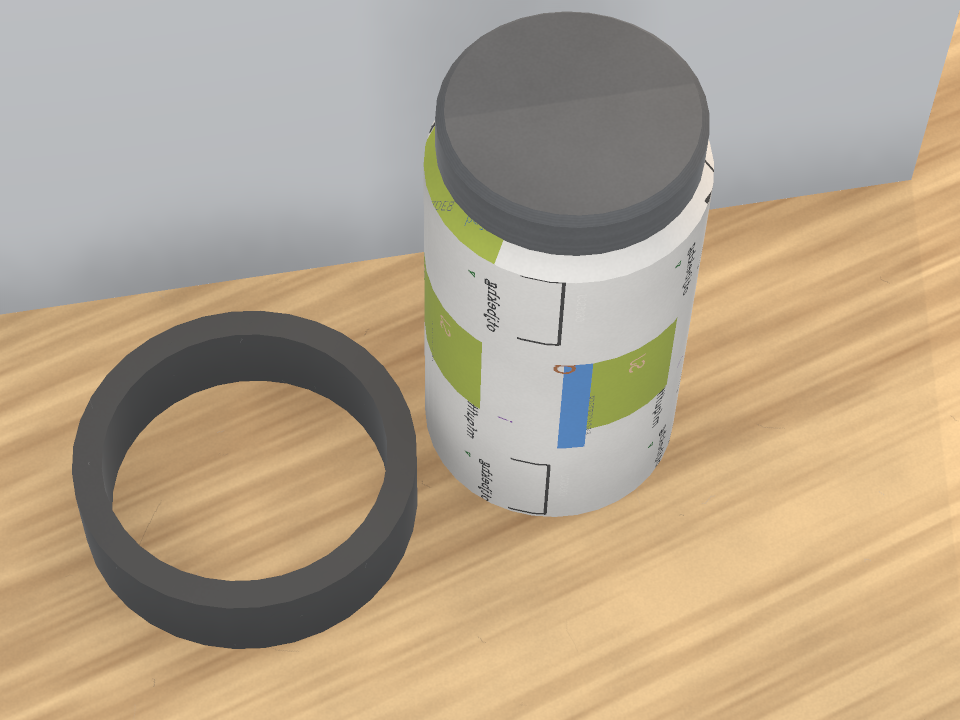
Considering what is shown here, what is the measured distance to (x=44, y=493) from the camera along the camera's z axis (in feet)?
2.108

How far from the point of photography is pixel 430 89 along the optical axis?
0.625 meters

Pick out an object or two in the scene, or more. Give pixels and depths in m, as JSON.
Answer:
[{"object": "jar", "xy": [561, 258], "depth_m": 0.539}]

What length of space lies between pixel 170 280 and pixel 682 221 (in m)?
0.189

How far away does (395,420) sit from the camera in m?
0.629

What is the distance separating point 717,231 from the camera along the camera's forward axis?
69.4 centimetres

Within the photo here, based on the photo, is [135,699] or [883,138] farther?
[883,138]

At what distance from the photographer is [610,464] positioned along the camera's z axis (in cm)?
61.7

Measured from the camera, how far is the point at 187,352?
643 millimetres

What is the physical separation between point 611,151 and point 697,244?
0.127ft

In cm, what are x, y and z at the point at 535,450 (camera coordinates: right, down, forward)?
(1.4, 2.3, 60.5)

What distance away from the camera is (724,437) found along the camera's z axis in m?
0.656

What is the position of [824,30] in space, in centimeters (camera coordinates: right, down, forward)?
(9.4, -9.0, 63.7)

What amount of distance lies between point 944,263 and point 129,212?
0.238 m

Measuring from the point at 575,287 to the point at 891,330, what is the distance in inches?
6.55

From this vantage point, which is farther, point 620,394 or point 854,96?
point 854,96

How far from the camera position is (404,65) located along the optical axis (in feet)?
2.018

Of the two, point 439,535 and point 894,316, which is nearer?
point 439,535
